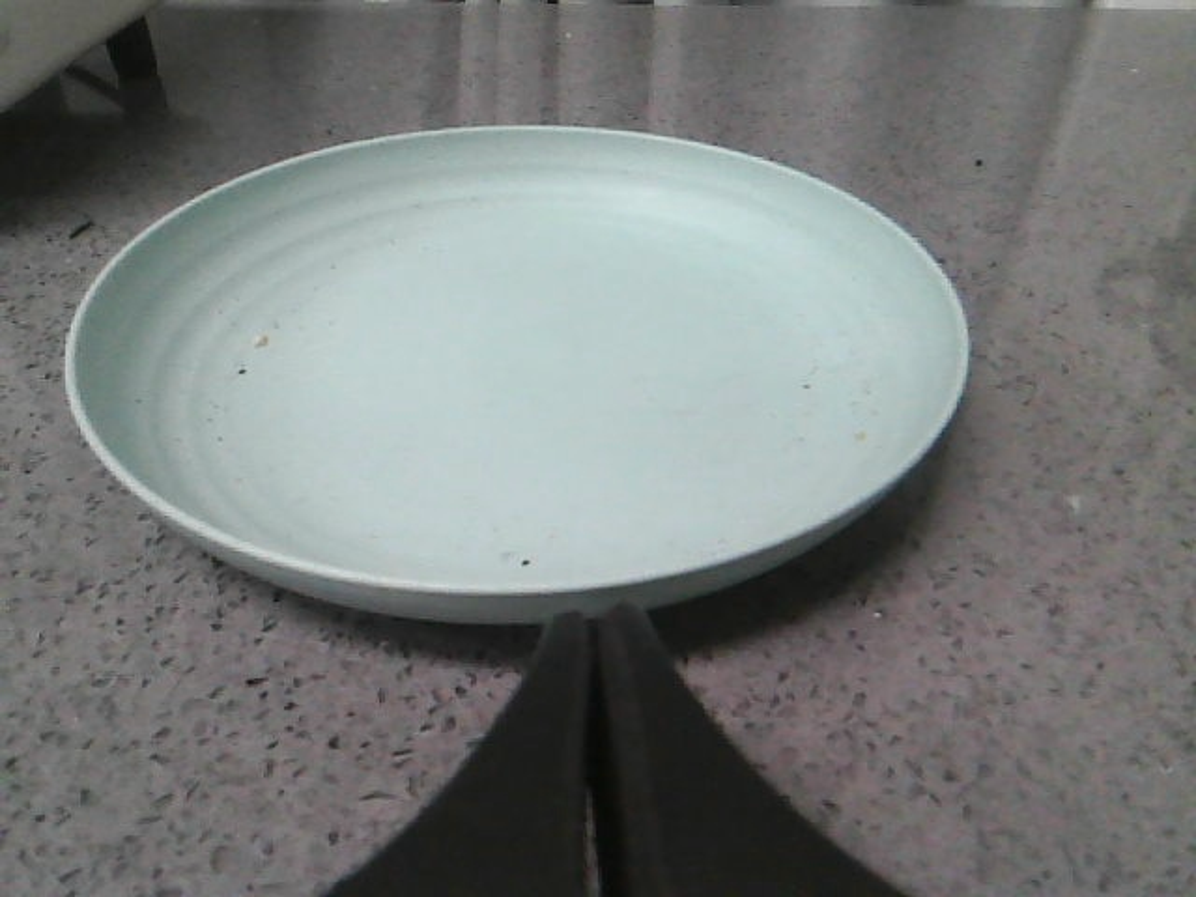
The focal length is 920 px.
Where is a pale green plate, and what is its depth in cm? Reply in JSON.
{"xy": [496, 374], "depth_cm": 23.0}
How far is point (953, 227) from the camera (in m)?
0.313
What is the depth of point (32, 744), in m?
0.149
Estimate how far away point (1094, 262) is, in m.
0.295
